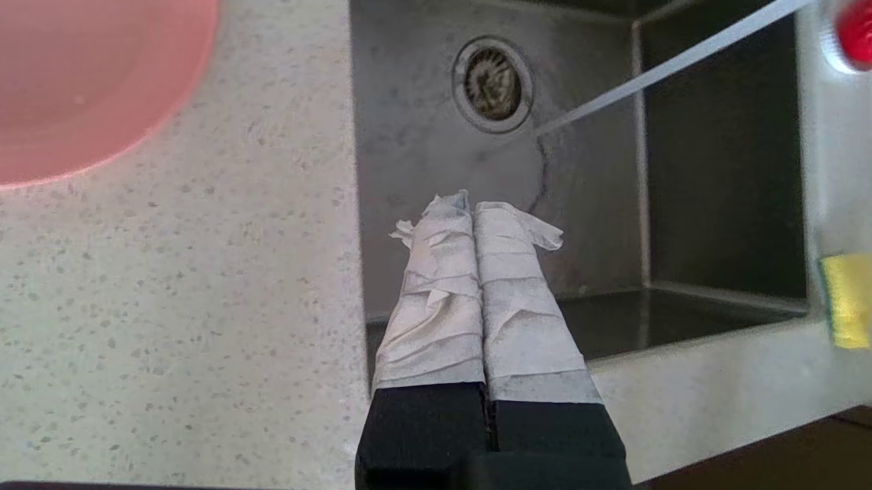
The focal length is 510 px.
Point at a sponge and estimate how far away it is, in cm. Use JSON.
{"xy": [847, 299], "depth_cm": 51.3}
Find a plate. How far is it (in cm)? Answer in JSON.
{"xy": [46, 56], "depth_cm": 23.8}
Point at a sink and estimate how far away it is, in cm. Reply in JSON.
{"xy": [415, 127], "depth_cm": 57.6}
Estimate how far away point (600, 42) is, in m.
0.698
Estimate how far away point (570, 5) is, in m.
0.664
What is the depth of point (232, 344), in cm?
27.8
